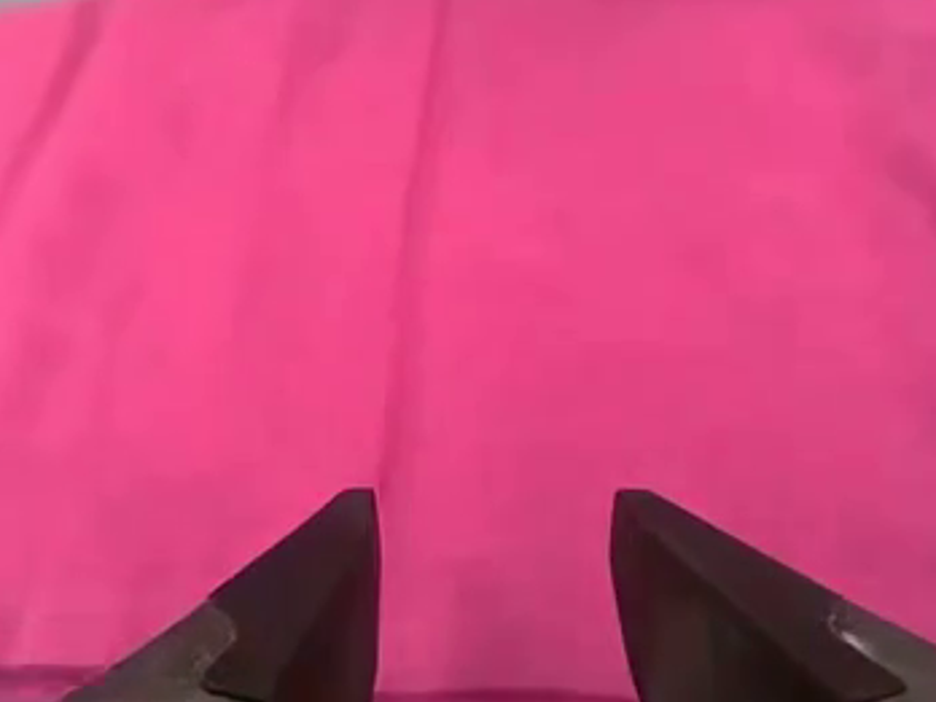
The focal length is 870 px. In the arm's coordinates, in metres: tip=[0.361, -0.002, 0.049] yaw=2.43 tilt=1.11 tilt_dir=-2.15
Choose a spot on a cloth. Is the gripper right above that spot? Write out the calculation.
Cloth: at (493, 536)
Going straight down, the gripper lands at: (541, 660)
Gap right in the image ≈ -0.006 m
Gap up in the image ≈ 0.022 m
Image right, in the arm's axes = (cos(yaw), sin(yaw)) = (cos(2.43), sin(2.43)) = (-0.757, 0.653)
Image up, in the arm's axes = (-sin(yaw), cos(yaw)) = (-0.653, -0.757)
Move = gap right × image right + gap up × image up = -0.006 × (-0.757, 0.653) + 0.022 × (-0.653, -0.757) = (-0.010, -0.021) m
New position = tip + move = (0.361, -0.002) + (-0.010, -0.021) = (0.351, -0.023) m
Distance to move = √((-0.010)² + (-0.021)²) = 0.023 m
Lined up (within 0.02 m)? 0.023 ≥ 0.02, so no
